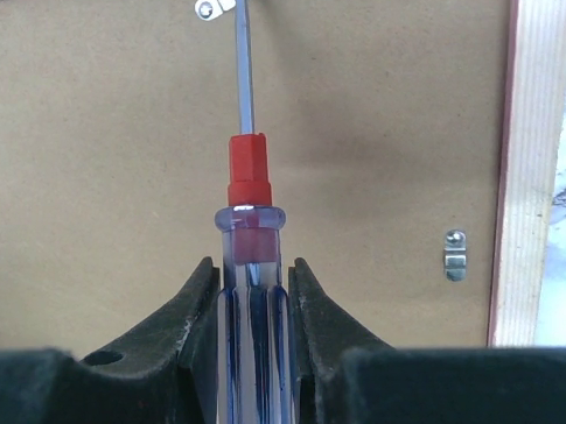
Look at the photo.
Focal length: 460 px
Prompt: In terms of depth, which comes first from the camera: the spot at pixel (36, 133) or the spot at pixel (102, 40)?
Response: the spot at pixel (102, 40)

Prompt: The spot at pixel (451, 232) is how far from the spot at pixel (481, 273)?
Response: about 0.9 inches

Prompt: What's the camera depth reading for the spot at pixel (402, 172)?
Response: about 6.9 inches

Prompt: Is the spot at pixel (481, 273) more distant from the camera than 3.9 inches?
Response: yes

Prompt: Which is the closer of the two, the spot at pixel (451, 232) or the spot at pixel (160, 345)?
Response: the spot at pixel (160, 345)

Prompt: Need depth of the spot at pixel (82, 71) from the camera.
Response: about 7.3 inches

